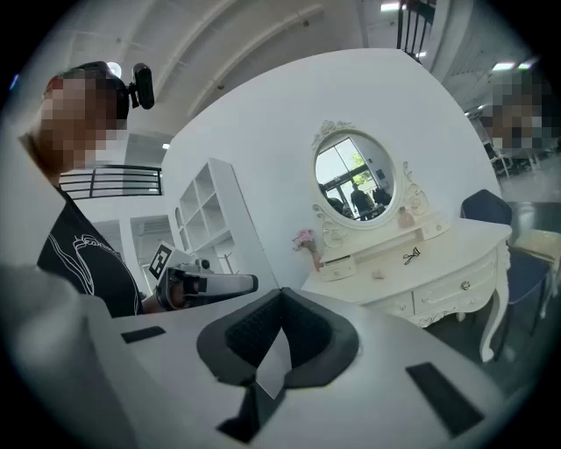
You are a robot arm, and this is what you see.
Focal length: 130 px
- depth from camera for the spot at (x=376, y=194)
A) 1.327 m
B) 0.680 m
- B) 0.680 m
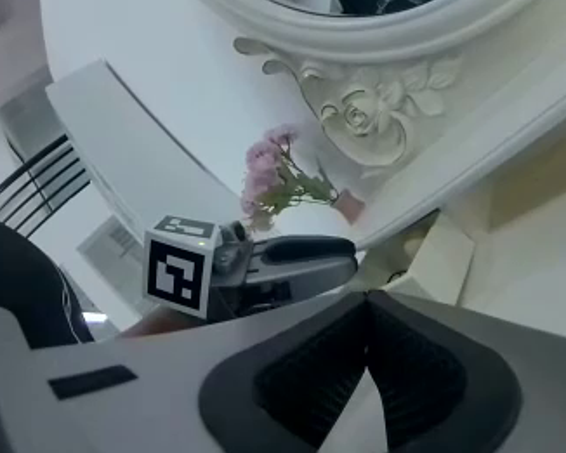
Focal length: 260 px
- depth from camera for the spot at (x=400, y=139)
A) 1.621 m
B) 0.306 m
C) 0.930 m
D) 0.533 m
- B) 0.306 m
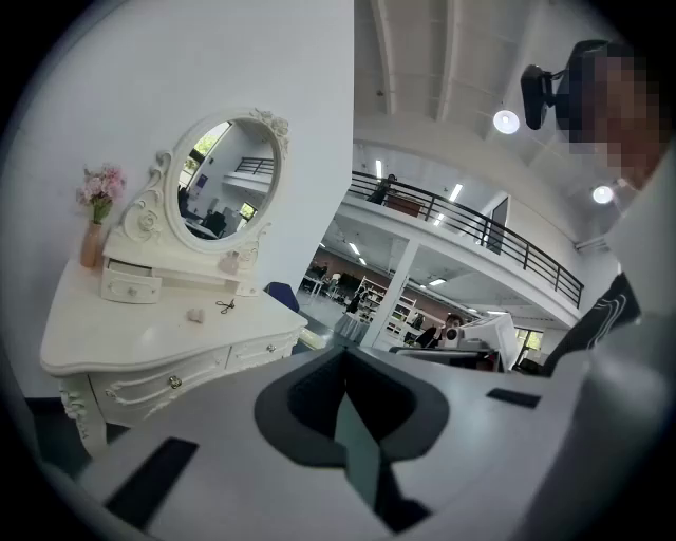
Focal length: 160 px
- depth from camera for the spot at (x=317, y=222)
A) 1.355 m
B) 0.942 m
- A) 1.355 m
